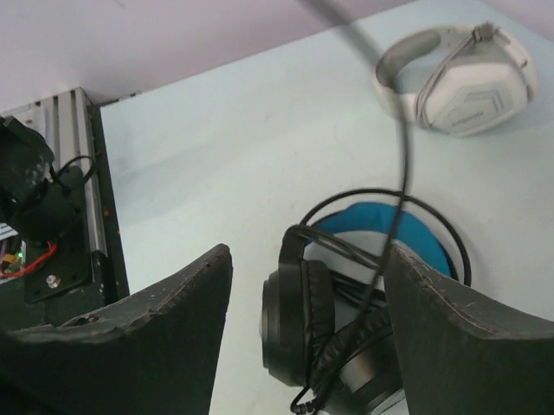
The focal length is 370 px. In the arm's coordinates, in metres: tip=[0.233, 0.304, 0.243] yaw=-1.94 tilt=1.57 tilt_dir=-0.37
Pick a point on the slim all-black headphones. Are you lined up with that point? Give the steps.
Slim all-black headphones: at (303, 345)
Going straight down, the gripper lands at: (327, 359)
Offset right in the image ≈ -0.016 m
Offset up in the image ≈ 0.011 m
Image right, in the arm's axes = (cos(yaw), sin(yaw)) = (cos(-1.94), sin(-1.94)) = (-0.361, -0.933)
Image up, in the arm's axes = (-sin(yaw), cos(yaw)) = (0.933, -0.361)
Move = offset right × image right + offset up × image up = -0.016 × (-0.361, -0.933) + 0.011 × (0.933, -0.361) = (0.016, 0.011) m
Target = tip + move = (0.233, 0.304) + (0.016, 0.011) = (0.249, 0.315) m
Length of the move = √(0.016² + 0.011²) = 0.019 m
Lined up (within 0.02 m)? 0.019 < 0.02, so yes
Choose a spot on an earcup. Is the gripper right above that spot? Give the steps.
Earcup: at (321, 328)
Going straight down, the gripper lands at: (327, 359)
Offset right in the image ≈ -0.003 m
Offset up in the image ≈ 0.021 m
Image right, in the arm's axes = (cos(yaw), sin(yaw)) = (cos(-1.94), sin(-1.94)) = (-0.361, -0.933)
Image up, in the arm's axes = (-sin(yaw), cos(yaw)) = (0.933, -0.361)
Move = offset right × image right + offset up × image up = -0.003 × (-0.361, -0.933) + 0.021 × (0.933, -0.361) = (0.021, -0.005) m
Target = tip + move = (0.233, 0.304) + (0.021, -0.005) = (0.254, 0.299) m
Length of the move = √(0.021² + (-0.005)²) = 0.022 m
Lined up (within 0.02 m)? 0.022 ≥ 0.02, so no
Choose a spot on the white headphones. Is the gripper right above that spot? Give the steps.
White headphones: at (479, 88)
Going straight down, the gripper lands at: (327, 359)
Offset right in the image ≈ 0.182 m
Offset up in the image ≈ 0.286 m
Image right, in the arm's axes = (cos(yaw), sin(yaw)) = (cos(-1.94), sin(-1.94)) = (-0.361, -0.933)
Image up, in the arm's axes = (-sin(yaw), cos(yaw)) = (0.933, -0.361)
Move = offset right × image right + offset up × image up = 0.182 × (-0.361, -0.933) + 0.286 × (0.933, -0.361) = (0.201, -0.273) m
Target = tip + move = (0.233, 0.304) + (0.201, -0.273) = (0.434, 0.031) m
Length of the move = √(0.201² + (-0.273)²) = 0.339 m
Lined up (within 0.02 m)? 0.339 ≥ 0.02, so no
